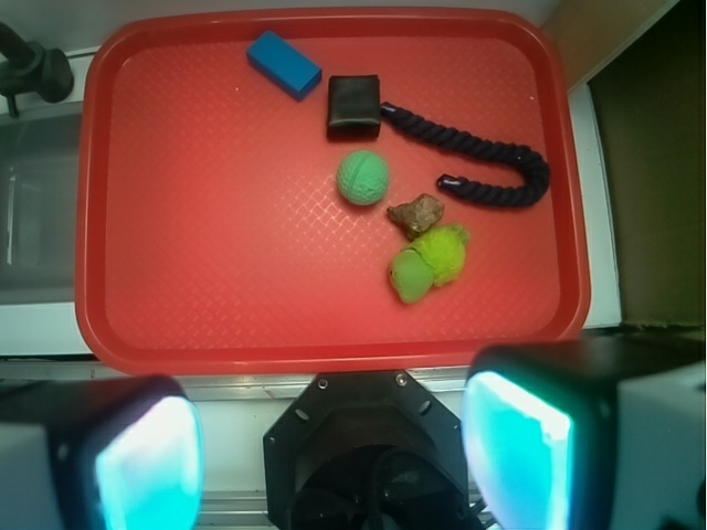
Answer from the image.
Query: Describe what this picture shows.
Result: A view from above a gripper shows a red tray holding a blue block, a black block, a green ball, a dark rope, a small brown lump and a yellow-green soft toy.
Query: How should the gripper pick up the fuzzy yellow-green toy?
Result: Gently, around its body
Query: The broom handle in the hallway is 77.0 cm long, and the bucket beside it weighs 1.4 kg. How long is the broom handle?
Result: 77.0 cm
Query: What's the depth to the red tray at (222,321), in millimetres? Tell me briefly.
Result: Maybe 300 millimetres.
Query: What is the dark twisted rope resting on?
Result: The dark twisted rope is resting on the red tray.
